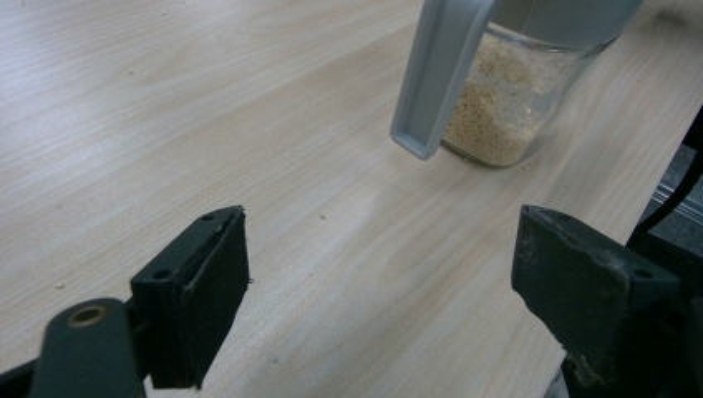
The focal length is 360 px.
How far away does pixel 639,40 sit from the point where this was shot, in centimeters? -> Approximately 29.0 centimeters
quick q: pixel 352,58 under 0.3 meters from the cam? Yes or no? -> Yes
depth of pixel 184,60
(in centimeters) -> Approximately 22.0 centimeters
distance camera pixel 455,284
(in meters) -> Approximately 0.145 meters
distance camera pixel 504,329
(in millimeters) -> Approximately 135 millimeters
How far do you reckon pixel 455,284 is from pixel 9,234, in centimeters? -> Approximately 17.8 centimeters
